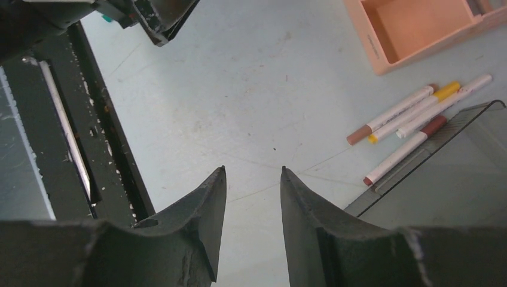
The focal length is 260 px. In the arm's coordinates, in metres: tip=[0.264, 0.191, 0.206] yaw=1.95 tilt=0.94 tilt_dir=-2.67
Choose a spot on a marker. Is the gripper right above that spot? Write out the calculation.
Marker: pixel (427, 91)
Where the gripper would land: (272, 162)
Error right in the picture ≈ 0.189 m
Error up in the picture ≈ 0.088 m
Picture right, in the arm's axes = (cos(yaw), sin(yaw)) = (cos(1.95), sin(1.95)) = (-0.370, 0.929)
Picture up, in the arm's axes = (-sin(yaw), cos(yaw)) = (-0.929, -0.370)
Move = error right × picture right + error up × picture up = 0.189 × (-0.370, 0.929) + 0.088 × (-0.929, -0.370) = (-0.152, 0.143) m
Goal = tip + move = (0.264, 0.191) + (-0.152, 0.143) = (0.112, 0.334) m
Distance to move = √((-0.152)² + 0.143²) = 0.209 m
Lined up (within 0.02 m)? 0.209 ≥ 0.02, so no
